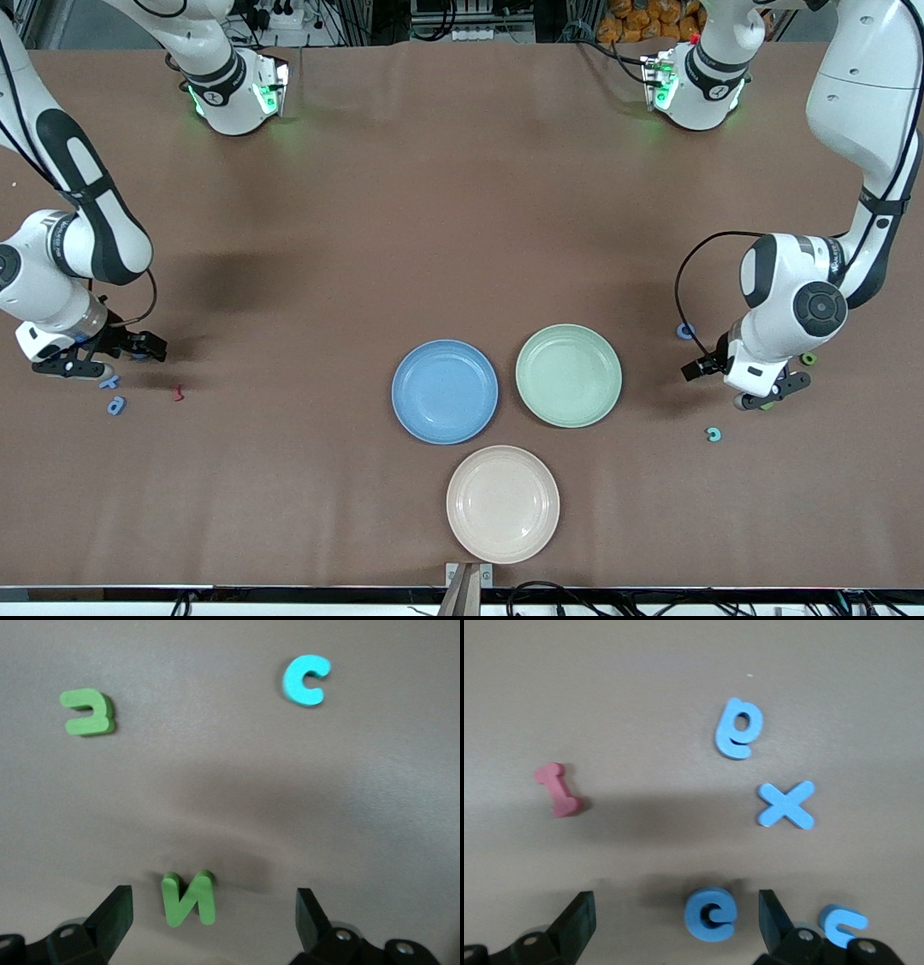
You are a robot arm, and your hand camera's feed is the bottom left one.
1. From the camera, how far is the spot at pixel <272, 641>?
~15 centimetres
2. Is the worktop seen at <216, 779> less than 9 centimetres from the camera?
no
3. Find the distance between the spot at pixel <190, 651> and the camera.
~15 centimetres
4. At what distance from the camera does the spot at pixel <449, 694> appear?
~15 centimetres
